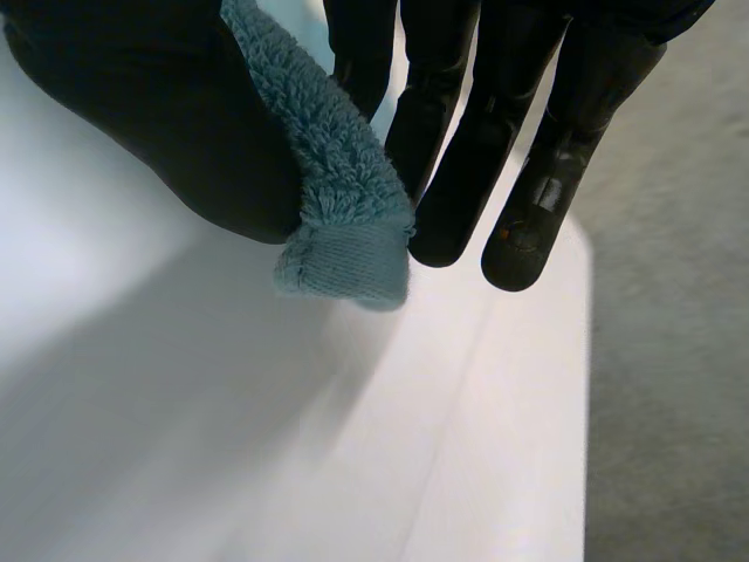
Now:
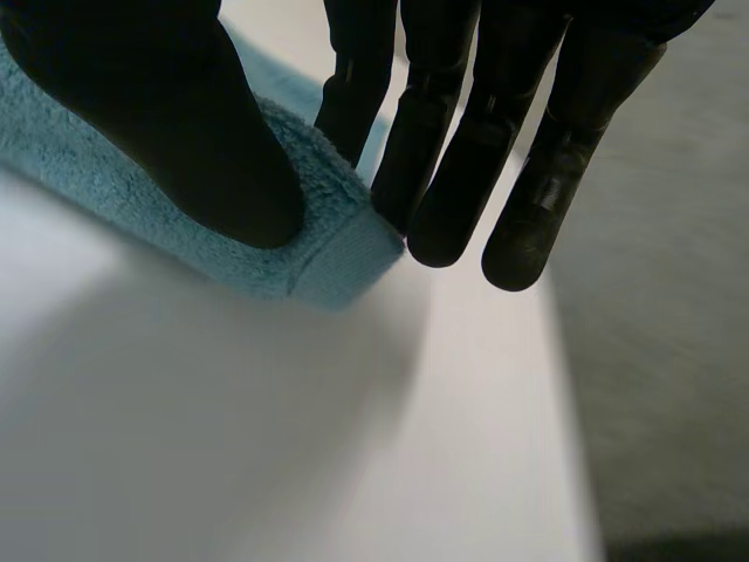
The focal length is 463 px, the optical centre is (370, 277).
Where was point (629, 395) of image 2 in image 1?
[648, 463]
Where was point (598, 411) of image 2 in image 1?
[615, 470]
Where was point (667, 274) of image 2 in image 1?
[707, 365]
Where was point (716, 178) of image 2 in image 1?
out of view
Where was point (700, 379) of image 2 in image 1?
[721, 465]
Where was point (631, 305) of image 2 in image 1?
[666, 384]
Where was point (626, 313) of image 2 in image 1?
[660, 390]
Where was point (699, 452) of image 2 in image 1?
[708, 531]
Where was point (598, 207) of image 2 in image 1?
[651, 293]
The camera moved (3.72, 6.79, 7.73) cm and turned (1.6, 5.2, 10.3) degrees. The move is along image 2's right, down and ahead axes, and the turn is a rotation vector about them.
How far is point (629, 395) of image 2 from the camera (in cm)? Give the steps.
Same point in image 1: (648, 463)
Lens distortion: small
Without the rotation = (648, 463) rotated by (-1.6, -5.2, -10.3) degrees = (624, 421)
Shift in y = 421 - 395 = 26 px
Pixels from centre = 421 - 277 = 144 px
Depth = (focal length * move down - pixels from centre * move ahead) / shift = (463 * 6.79 - 144 * 7.73) / 26 = (3143.77 - 1113.12) / 26 = 2030.65 / 26 = 78.1 cm
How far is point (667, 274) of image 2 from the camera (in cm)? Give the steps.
Same point in image 1: (707, 365)
Lens distortion: small
Without the rotation = (707, 365) rotated by (-1.6, -5.2, -10.3) degrees = (658, 318)
Shift in y = 318 - 274 = 44 px
Pixels from centre = 318 - 277 = 41 px
Depth = (focal length * move down - pixels from centre * move ahead) / shift = (463 * 6.79 - 41 * 7.73) / 44 = (3143.77 - 316.93) / 44 = 2826.84 / 44 = 64.2 cm
